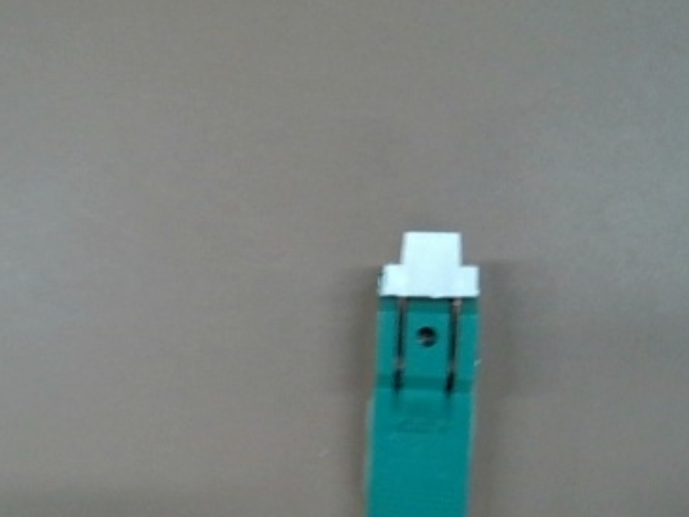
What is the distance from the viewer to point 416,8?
14.77 inches

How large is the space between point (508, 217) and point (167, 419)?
195 mm

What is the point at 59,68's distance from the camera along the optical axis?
385mm

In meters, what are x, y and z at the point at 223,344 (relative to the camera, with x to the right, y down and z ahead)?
(-0.061, 0.043, 0.362)

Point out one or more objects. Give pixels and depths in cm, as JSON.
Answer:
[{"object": "switch", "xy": [425, 408], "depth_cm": 32.0}]

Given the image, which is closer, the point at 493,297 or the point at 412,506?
the point at 412,506

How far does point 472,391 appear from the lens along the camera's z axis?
32.0cm

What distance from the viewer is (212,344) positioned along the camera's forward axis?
362 millimetres

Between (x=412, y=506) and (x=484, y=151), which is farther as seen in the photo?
(x=484, y=151)

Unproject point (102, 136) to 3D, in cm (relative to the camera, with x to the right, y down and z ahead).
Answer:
(-12.7, -6.4, 37.9)

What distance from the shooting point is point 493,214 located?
36.1cm

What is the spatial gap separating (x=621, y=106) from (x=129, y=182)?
9.53 inches

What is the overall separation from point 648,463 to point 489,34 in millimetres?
214

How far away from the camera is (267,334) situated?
361 mm

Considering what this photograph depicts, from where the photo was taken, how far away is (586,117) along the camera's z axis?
364 millimetres

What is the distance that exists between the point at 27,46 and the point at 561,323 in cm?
31.0

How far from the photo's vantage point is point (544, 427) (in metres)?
0.347
